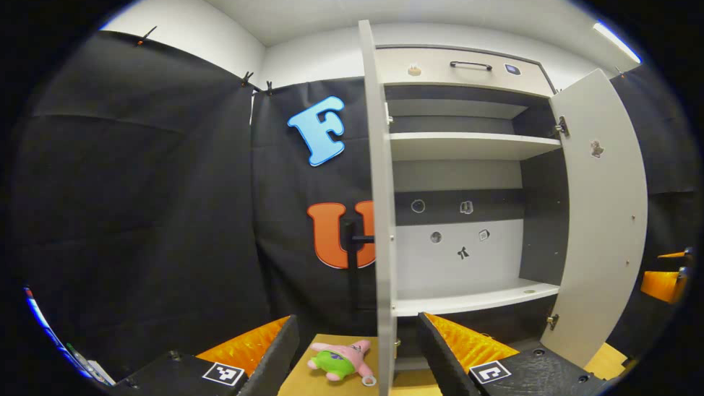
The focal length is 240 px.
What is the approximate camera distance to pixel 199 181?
0.699 metres

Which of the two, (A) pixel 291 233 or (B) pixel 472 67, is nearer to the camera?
(B) pixel 472 67

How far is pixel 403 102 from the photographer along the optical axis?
56.3cm

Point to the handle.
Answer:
(353,265)

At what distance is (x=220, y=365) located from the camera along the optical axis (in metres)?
0.061

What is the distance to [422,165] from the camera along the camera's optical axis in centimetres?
68.4

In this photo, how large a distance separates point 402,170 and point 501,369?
66.9 cm

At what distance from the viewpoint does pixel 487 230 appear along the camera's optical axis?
64.3cm

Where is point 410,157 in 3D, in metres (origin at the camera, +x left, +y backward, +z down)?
(-0.164, -0.636, -0.134)

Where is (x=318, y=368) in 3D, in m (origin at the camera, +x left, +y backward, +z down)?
(0.123, -0.573, 0.648)

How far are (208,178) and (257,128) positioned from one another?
354mm

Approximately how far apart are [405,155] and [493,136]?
24.3cm

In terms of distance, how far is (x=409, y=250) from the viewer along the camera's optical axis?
67.4 centimetres

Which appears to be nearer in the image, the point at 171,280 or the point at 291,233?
the point at 171,280

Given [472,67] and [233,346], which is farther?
[472,67]

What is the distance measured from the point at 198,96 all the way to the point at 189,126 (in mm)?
158

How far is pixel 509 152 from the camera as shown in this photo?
52.2 cm

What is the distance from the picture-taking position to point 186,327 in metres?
0.519
